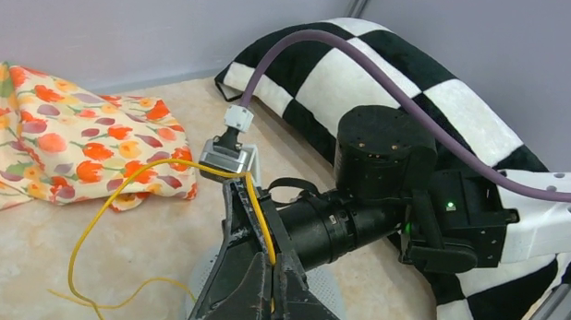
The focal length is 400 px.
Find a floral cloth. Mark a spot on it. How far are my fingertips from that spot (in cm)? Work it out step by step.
Where the fingertips would meet: at (274, 261), depth ≈ 14.9 cm
Floral cloth: at (35, 139), depth ≈ 49.4 cm
Forward = object depth − fingertip depth = 49.4 − 14.9 = 34.5 cm
Right of the fingertips ≈ -29.8 cm
Down from the fingertips ≈ -10.6 cm
Distance = √(forward² + right² + down²) = √(34.5² + (-29.8)² + (-10.6)²) = 46.8 cm
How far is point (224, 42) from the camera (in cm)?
79.6
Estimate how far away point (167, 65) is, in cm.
75.3
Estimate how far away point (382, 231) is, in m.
0.326
